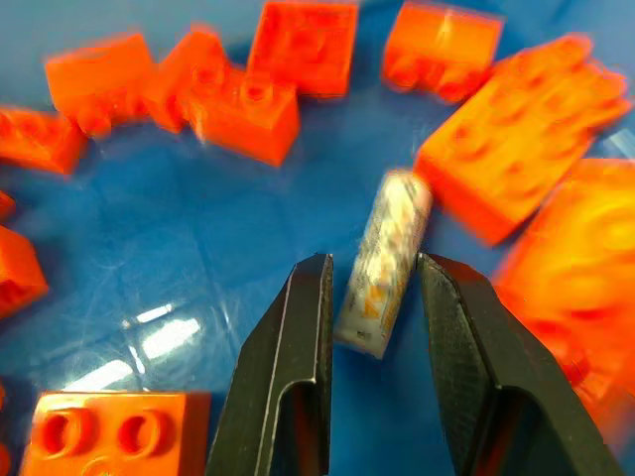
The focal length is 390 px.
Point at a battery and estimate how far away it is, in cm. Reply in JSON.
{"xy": [400, 213], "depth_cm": 10.7}
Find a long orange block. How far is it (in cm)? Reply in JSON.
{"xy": [146, 433], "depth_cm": 8.3}
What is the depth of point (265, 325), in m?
0.071
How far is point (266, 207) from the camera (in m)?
0.124
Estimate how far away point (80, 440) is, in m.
0.080
